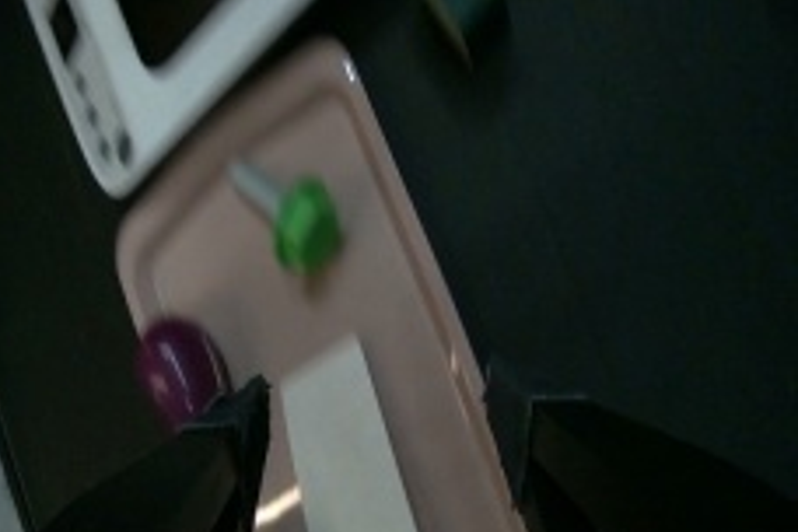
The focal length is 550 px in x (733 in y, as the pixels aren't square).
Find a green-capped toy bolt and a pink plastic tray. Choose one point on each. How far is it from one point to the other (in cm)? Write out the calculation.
Green-capped toy bolt: pixel (309, 225), depth ≈ 23.0 cm
Pink plastic tray: pixel (432, 306), depth ≈ 23.7 cm
Gap in the image plane ≈ 5.8 cm
Depth gap = 23.7 - 23.0 = 0.7 cm
Total distance = √(gap in the image plane² + depth gap²) = √(5.8² + 0.7²) = 5.8 cm
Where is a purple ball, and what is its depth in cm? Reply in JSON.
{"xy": [176, 365], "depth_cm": 24.8}
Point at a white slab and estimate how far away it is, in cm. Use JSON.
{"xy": [358, 516], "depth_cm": 24.1}
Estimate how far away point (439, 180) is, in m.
0.240
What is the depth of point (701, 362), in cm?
20.7
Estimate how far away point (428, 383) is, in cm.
24.0
